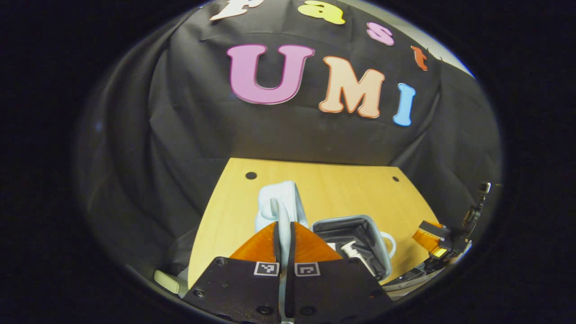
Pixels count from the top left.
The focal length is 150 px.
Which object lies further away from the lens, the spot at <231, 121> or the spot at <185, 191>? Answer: spot at <185, 191>
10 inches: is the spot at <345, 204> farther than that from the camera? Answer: Yes.
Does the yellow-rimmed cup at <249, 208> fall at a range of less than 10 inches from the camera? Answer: Not found.
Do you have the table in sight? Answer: Yes.
